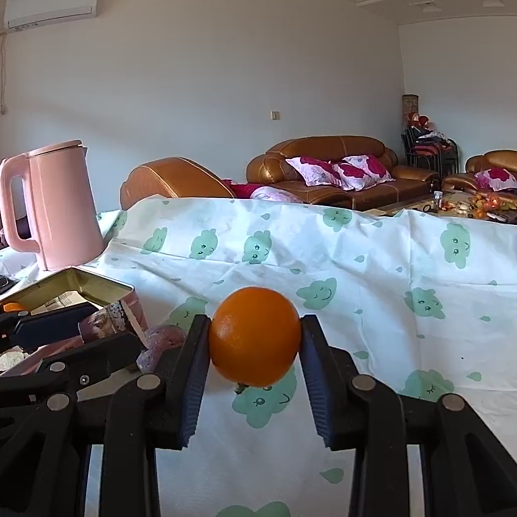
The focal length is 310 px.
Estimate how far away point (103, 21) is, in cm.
182.0
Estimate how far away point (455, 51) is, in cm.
292.7
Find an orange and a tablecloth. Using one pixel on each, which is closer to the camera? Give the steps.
Orange: at (255, 344), depth ≈ 10.1 cm
Tablecloth: at (424, 350), depth ≈ 22.2 cm
Comparison: 10.1 < 22.2
Answer: orange
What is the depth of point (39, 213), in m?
0.43
